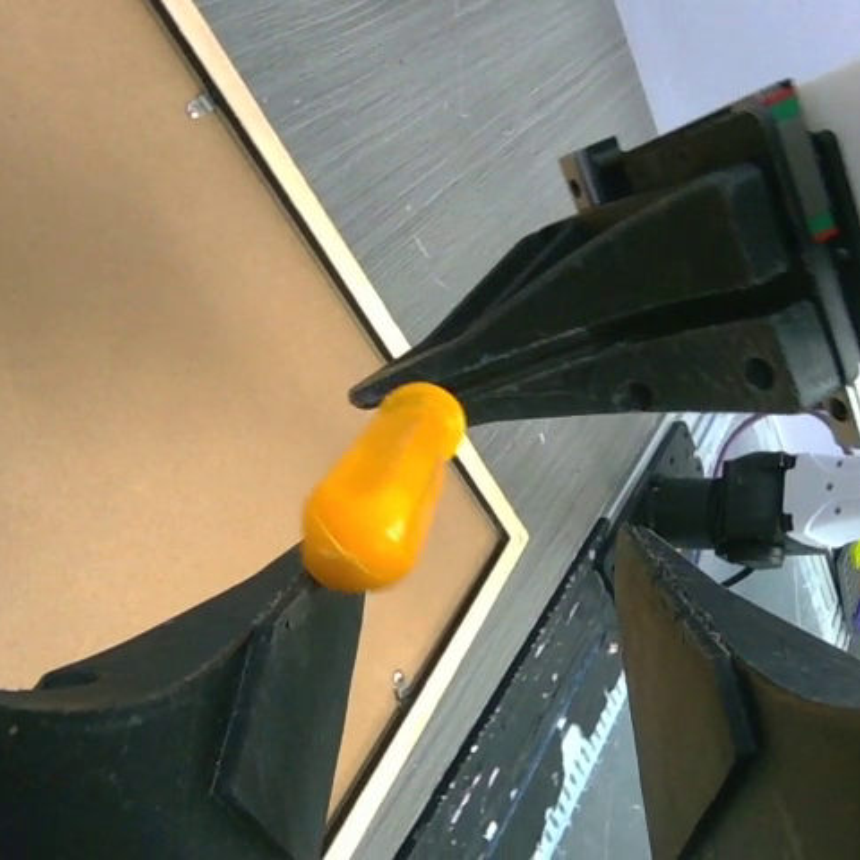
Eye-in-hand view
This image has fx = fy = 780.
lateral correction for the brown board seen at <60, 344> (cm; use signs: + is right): -17.4
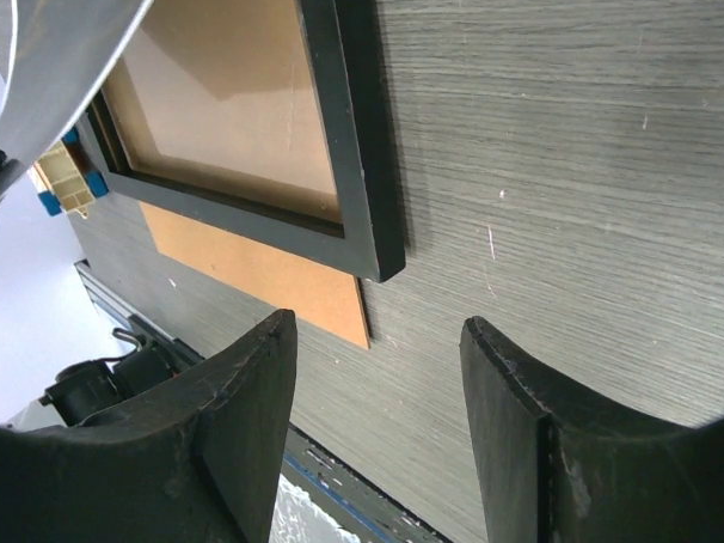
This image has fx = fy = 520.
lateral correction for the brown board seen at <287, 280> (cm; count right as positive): -6.8
